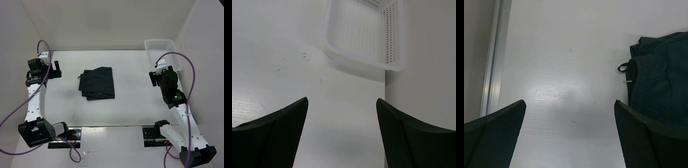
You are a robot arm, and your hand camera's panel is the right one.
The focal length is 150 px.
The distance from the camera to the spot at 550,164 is 0.34 m.
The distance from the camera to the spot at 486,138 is 0.09 m.
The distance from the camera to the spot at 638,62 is 0.32 m.
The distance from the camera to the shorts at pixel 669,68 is 0.35 m.
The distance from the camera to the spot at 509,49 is 0.37 m.
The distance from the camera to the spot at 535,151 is 0.35 m.
